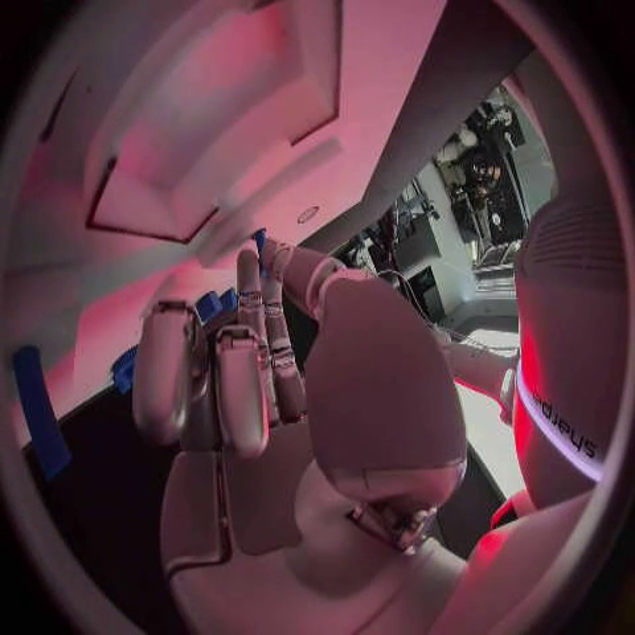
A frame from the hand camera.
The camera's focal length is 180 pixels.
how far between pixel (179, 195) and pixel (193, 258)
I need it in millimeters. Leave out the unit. 68
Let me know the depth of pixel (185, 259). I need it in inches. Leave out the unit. 3.5
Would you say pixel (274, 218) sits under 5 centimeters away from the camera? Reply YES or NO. NO.
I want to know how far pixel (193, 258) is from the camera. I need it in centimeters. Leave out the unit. 9.5
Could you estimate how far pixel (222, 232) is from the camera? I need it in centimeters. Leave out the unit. 9.3
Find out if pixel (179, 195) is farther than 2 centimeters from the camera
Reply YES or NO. YES.
